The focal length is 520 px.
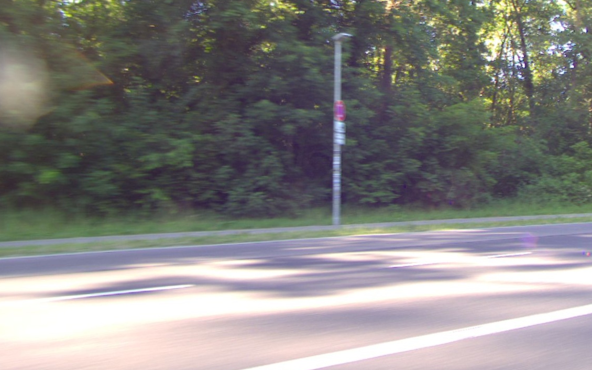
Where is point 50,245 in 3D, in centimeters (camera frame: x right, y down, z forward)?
(-426, 100, 963)

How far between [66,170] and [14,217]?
63.7 inches

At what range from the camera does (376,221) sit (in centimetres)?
1459

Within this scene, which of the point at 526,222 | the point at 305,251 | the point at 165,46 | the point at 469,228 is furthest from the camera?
the point at 165,46

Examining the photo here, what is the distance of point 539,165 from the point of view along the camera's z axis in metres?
22.4

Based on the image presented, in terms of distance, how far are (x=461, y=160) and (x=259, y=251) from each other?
1321 cm

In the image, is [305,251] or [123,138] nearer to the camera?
[305,251]

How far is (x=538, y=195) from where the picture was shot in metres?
20.9

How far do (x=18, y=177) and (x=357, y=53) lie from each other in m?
12.6

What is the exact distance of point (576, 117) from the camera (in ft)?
89.1

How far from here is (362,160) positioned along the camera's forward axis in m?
19.0

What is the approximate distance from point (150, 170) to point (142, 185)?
5.30ft

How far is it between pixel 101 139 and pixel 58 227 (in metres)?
4.06

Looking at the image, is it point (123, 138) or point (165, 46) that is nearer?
point (123, 138)

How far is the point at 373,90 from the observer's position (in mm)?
17761

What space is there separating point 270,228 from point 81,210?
5569 millimetres

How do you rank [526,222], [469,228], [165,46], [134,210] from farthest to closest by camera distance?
1. [165,46]
2. [134,210]
3. [526,222]
4. [469,228]

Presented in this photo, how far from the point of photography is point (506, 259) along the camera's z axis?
8.12m

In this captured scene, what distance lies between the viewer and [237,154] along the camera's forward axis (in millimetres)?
17142

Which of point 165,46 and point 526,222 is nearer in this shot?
point 526,222

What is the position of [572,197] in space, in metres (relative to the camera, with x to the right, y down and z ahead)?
(12.11, 0.55, 21.42)

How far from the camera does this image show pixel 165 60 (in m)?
17.6

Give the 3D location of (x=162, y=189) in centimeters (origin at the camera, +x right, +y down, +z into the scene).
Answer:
(-379, 10, 1532)
